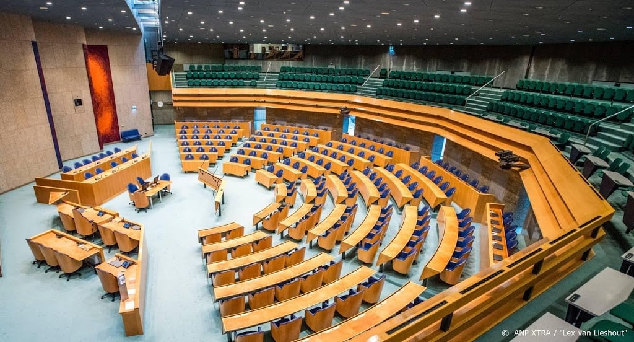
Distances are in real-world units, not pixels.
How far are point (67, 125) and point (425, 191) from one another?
14170 mm

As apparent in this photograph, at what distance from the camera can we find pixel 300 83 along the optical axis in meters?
18.2

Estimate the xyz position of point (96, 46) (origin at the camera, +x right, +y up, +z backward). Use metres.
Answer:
(-9.93, 5.63, -14.63)

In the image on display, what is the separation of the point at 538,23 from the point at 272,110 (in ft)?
42.1

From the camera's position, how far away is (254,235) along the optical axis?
7477mm

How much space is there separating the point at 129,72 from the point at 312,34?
9.50m

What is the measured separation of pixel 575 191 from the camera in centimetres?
517

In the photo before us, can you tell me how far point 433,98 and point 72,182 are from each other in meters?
13.9

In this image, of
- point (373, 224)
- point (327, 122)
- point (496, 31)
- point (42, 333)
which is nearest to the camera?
point (42, 333)

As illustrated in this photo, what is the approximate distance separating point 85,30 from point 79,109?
350cm

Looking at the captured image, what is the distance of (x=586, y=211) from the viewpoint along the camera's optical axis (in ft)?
14.3

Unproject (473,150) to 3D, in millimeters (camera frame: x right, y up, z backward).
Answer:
(4747, 630, -9852)

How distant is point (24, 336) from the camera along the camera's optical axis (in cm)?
516

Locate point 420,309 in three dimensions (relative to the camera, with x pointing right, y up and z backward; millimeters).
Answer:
(886, -1182, -2771)

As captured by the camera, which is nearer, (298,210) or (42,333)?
(42,333)

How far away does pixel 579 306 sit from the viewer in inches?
112

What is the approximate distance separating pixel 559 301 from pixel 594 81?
42.6 feet

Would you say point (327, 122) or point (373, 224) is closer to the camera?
point (373, 224)

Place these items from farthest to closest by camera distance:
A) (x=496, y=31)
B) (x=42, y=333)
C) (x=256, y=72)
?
(x=256, y=72) → (x=496, y=31) → (x=42, y=333)

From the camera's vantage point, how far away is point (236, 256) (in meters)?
6.83

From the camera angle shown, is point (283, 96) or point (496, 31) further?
point (283, 96)

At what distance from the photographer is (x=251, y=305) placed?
5.51 meters

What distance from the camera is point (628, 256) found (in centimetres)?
345
